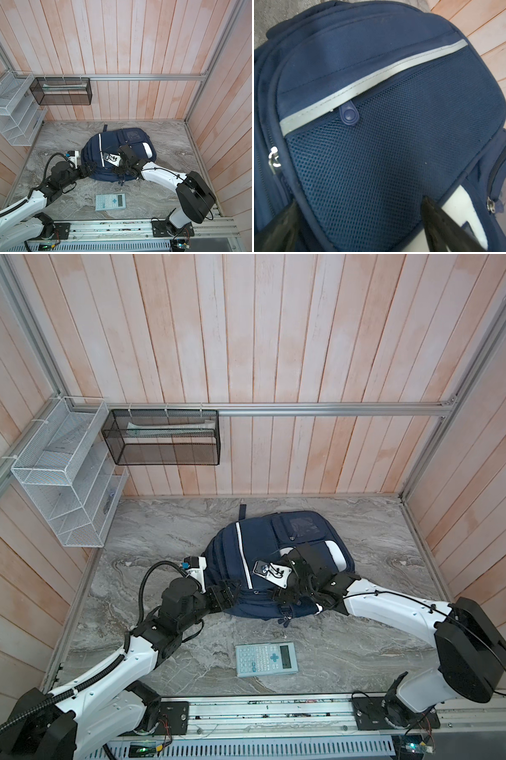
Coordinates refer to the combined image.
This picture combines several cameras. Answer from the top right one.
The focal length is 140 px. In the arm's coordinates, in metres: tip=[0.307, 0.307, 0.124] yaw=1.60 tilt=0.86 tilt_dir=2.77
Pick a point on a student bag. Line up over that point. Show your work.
Student bag: pixel (387, 152)
Spot straight below the gripper: (360, 203)
Gap right in the image ≈ 0.019 m
Gap up in the image ≈ 0.032 m
Image right, in the arm's axes = (cos(yaw), sin(yaw)) = (cos(1.60), sin(1.60)) = (-0.029, 1.000)
Image up, in the arm's axes = (-sin(yaw), cos(yaw)) = (-1.000, -0.029)
Move = gap right * image right + gap up * image up = 0.019 * (-0.029, 1.000) + 0.032 * (-1.000, -0.029) = (-0.033, 0.018) m
Goal = tip + move = (0.307, 0.307) + (-0.033, 0.018) = (0.274, 0.325) m
Length of the move = sqrt((-0.033)^2 + 0.018^2) = 0.038 m
Lined up already (within 0.02 m)? 0.038 >= 0.02, so no
